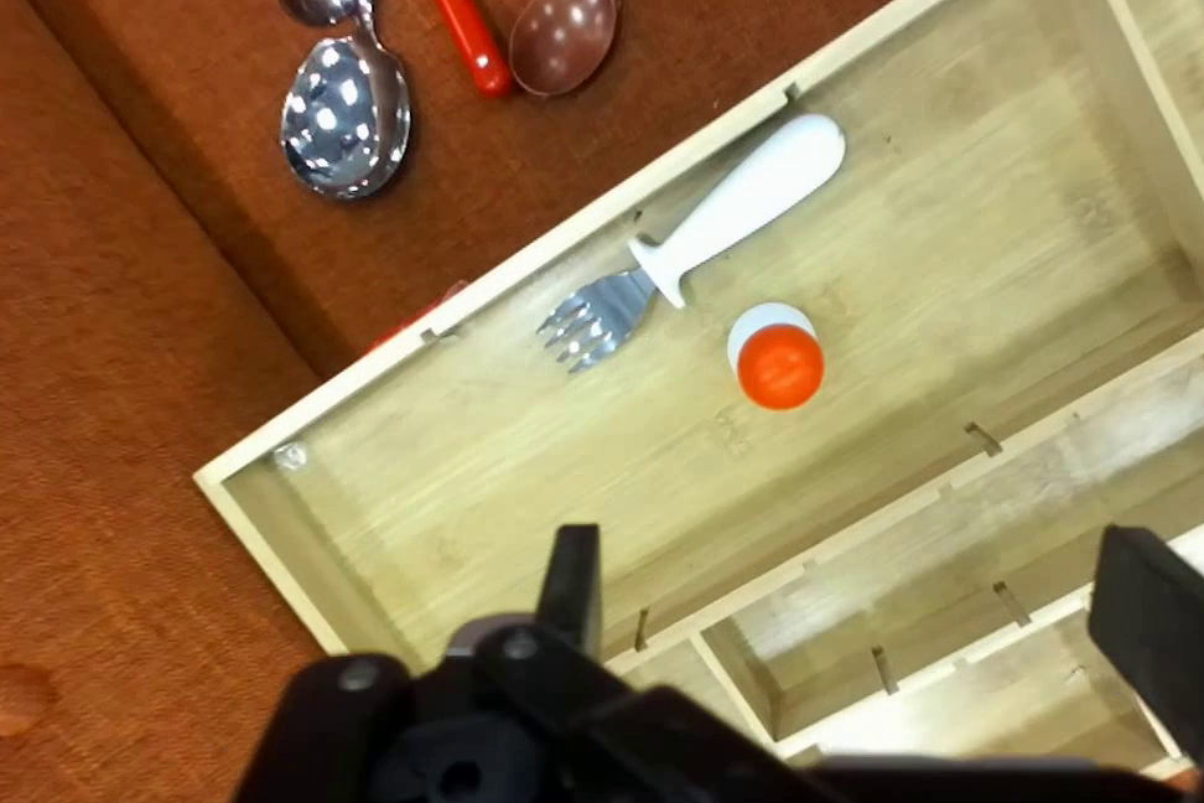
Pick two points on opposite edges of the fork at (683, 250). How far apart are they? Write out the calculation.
True span ≈ 13.7 cm
Edges: (559, 360), (831, 120)
Span in pixels = √((831 - 559)² + (360 - 120)²) = 363 px
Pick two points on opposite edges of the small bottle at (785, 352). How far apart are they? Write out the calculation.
True span ≈ 2.9 cm
Edges: (733, 370), (816, 343)
Span in pixels = √((816 - 733)² + (370 - 343)²) = 87 px
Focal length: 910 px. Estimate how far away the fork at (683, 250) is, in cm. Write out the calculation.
Depth = focal length · true span / span in pixels = 910 · 13.7 / 363 = 34.3 cm
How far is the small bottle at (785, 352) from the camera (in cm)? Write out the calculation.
Depth = focal length · true span / span in pixels = 910 · 2.9 / 87 = 30.3 cm
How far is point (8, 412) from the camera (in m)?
0.34
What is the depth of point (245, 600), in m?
0.38
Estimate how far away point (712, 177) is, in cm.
34.1
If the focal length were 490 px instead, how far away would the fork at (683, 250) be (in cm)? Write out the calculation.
Depth = focal length · true span / span in pixels = 490 · 13.7 / 363 = 18.5 cm
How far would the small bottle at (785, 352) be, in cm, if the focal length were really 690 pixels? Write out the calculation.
Depth = focal length · true span / span in pixels = 690 · 2.9 / 87 = 23.0 cm
